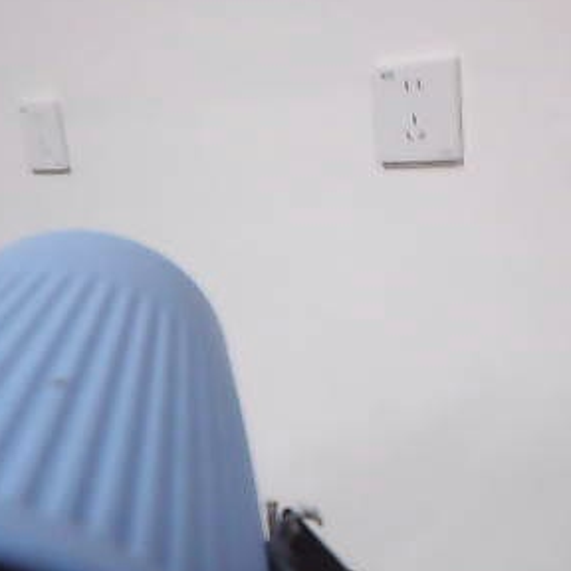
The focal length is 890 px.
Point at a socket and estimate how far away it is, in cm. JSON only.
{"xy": [421, 112], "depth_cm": 77.1}
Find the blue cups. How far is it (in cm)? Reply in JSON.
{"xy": [18, 466], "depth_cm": 8.5}
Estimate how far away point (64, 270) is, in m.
0.14
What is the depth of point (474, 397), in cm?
83.6
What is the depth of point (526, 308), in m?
0.77
